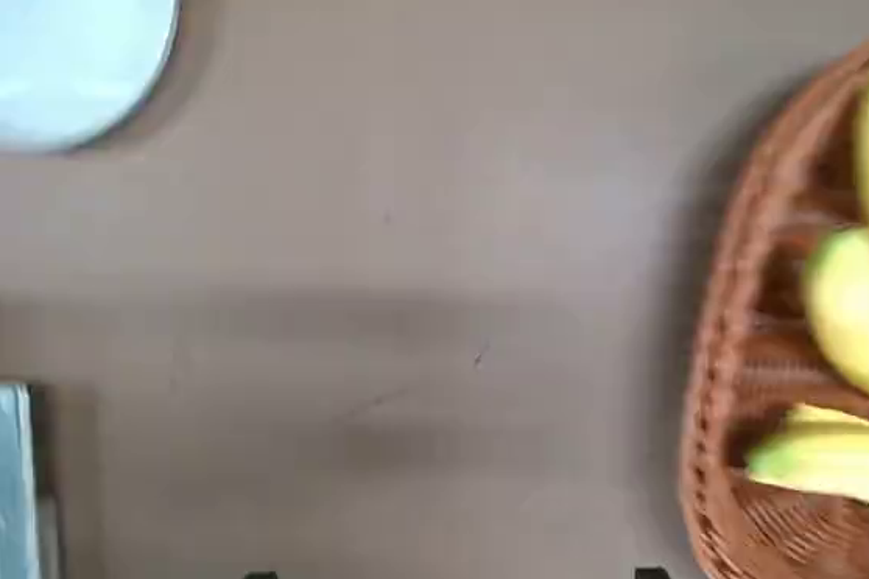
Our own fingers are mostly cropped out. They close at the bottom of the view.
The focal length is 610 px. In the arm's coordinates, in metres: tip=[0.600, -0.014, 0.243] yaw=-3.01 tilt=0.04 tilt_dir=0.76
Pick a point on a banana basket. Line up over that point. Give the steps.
Banana basket: pixel (835, 391)
Spot straight below the gripper: (495, 400)
Gap right in the picture ≈ 0.188 m
Gap up in the picture ≈ 0.011 m
Picture right, in the arm's axes = (cos(yaw), sin(yaw)) = (cos(-3.01), sin(-3.01)) = (-0.991, -0.131)
Picture up, in the arm's axes = (-sin(yaw), cos(yaw)) = (0.131, -0.991)
Move = gap right × picture right + gap up × picture up = 0.188 × (-0.991, -0.131) + 0.011 × (0.131, -0.991) = (-0.185, -0.036) m
Target = tip + move = (0.600, -0.014) + (-0.185, -0.036) = (0.415, -0.050) m
Length of the move = √((-0.185)² + (-0.036)²) = 0.188 m
Lined up already (within 0.02 m)? 0.188 ≥ 0.02, so no
